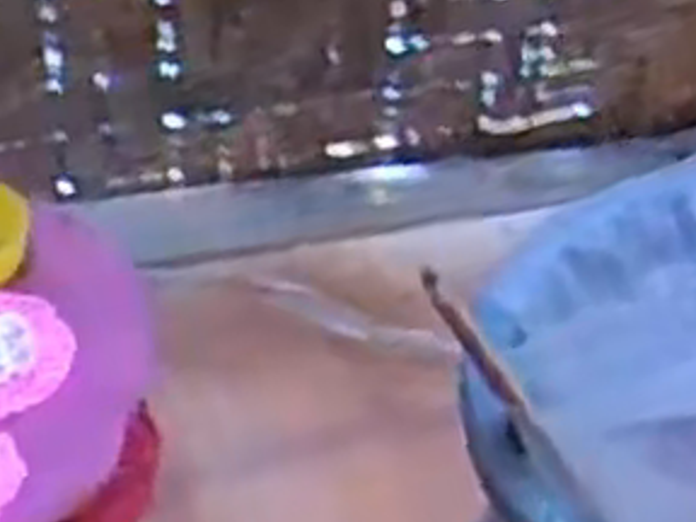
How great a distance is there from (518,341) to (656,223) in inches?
4.48

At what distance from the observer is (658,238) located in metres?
0.711

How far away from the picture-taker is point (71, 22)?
3.581 ft

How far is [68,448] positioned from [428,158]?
591 millimetres

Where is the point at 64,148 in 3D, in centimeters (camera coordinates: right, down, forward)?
(-18.8, -7.4, 112.5)

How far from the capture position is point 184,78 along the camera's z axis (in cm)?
112.3

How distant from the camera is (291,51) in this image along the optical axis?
3.733 feet

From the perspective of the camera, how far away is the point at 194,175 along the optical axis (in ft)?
3.793

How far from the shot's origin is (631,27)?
1222mm

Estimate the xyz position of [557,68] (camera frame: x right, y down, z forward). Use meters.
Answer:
(0.150, -0.137, 1.215)

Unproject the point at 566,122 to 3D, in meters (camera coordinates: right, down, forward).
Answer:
(0.161, -0.102, 1.241)

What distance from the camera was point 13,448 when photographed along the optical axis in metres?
0.640

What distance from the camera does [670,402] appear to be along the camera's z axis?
63.3cm

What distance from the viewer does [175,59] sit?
43.90 inches
